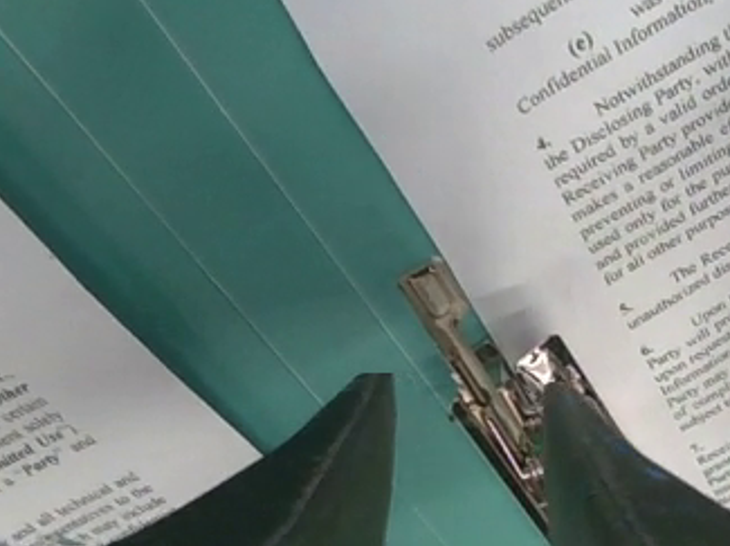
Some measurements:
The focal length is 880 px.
> What's the left-right separation from the fingertips to the small silver metal clip at (502, 394) (millimeters)? Use a full sentence.
Measured sideways from the fingers, the position of the small silver metal clip at (502, 394) is 7 millimetres to the right.
> sideways offset the thin teal-green folder at (117, 68) vs gripper
In millimeters, please. Use a full sentence.
Seen from the wrist camera, the thin teal-green folder at (117, 68) is offset from the fingertips by 55 millimetres to the left.
> What distance separates the thin teal-green folder at (117, 68) from the camera (millimeters)? Use a full sentence.
From the look of it, the thin teal-green folder at (117, 68) is 140 millimetres from the camera.
> Compute the distance along the gripper's forward axis from the finger tips to the small silver metal clip at (502, 394). In millimeters, please. Use a full sentence.
The axial distance from the jaws to the small silver metal clip at (502, 394) is 19 millimetres.
